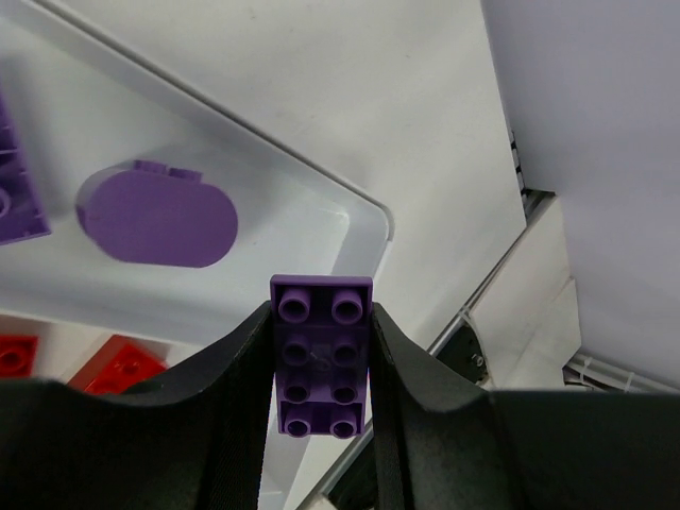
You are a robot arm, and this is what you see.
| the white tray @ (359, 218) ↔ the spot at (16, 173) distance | 7.0 in. |
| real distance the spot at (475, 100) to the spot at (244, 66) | 8.0 in. |
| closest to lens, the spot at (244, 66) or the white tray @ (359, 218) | The spot at (244, 66). |
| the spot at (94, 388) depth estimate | 7.0 in. |
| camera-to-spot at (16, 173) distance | 5.6 in. |
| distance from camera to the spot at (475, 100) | 13.2 in. |
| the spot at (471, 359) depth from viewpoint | 16.1 in. |
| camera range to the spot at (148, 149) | 7.4 in. |
